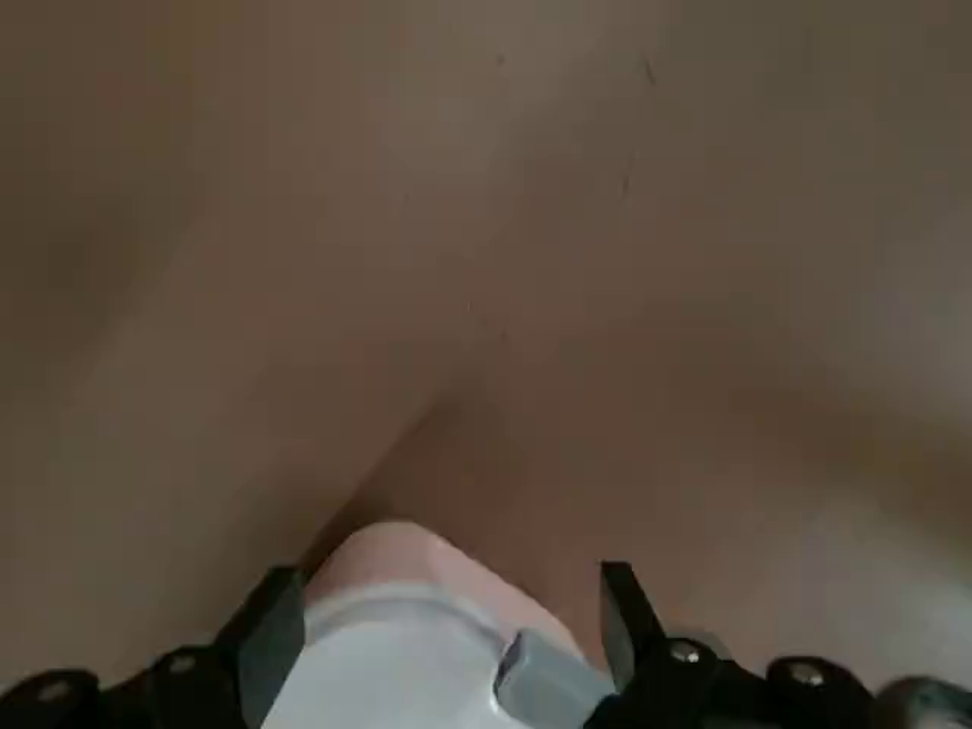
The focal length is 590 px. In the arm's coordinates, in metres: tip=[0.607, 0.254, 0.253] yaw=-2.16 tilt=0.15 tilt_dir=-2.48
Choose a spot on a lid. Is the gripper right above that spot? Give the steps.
Lid: pixel (403, 656)
Where the gripper would land: (426, 391)
Gap right in the picture: about -0.017 m
Gap up in the picture: about -0.087 m
Picture right, in the arm's axes = (cos(yaw), sin(yaw)) = (cos(-2.16), sin(-2.16)) = (-0.556, -0.831)
Picture up, in the arm's axes = (-sin(yaw), cos(yaw)) = (0.831, -0.556)
Move = gap right * picture right + gap up * picture up = -0.017 * (-0.556, -0.831) + (-0.087) * (0.831, -0.556) = (-0.063, 0.062) m
Target = tip + move = (0.607, 0.254) + (-0.063, 0.062) = (0.544, 0.316) m
Distance to move = sqrt((-0.063)^2 + 0.062^2) = 0.088 m
Lined up (within 0.02 m)? 0.088 >= 0.02, so no
